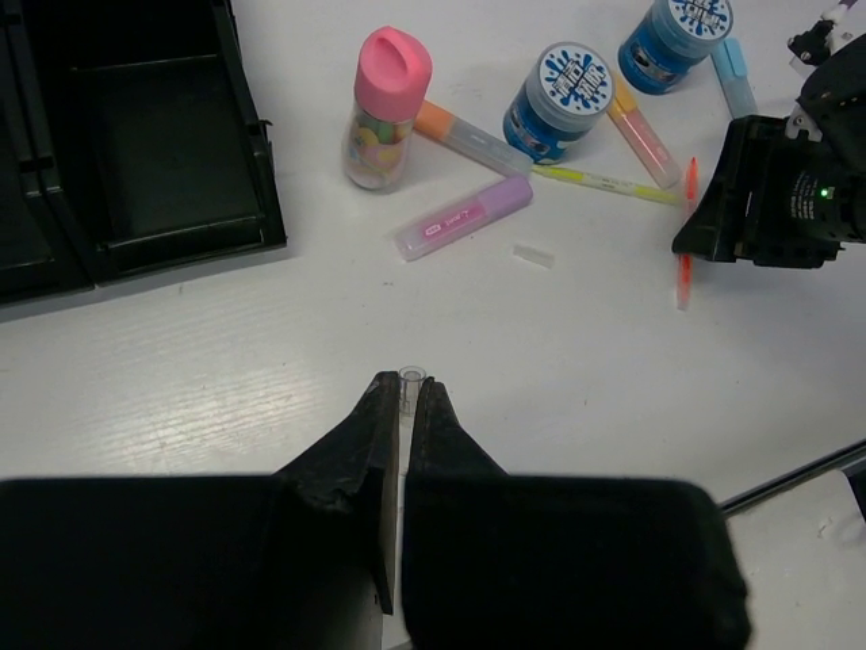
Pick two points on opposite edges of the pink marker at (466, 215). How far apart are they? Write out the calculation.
Real size ≈ 11.7 cm
Edges: (398, 248), (530, 185)
Apparent size = √((530 - 398)² + (248 - 185)²) = 146 px
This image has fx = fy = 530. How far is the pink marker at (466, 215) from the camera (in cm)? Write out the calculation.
Distance from the camera = focal length × real size / apparent size = 530 × 11.7 / 146 = 42.5 cm
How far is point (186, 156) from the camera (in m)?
0.377
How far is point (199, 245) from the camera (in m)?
0.336
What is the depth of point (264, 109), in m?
0.400
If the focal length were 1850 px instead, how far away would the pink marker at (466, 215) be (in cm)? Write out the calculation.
Distance from the camera = focal length × real size / apparent size = 1850 × 11.7 / 146 = 148.3 cm
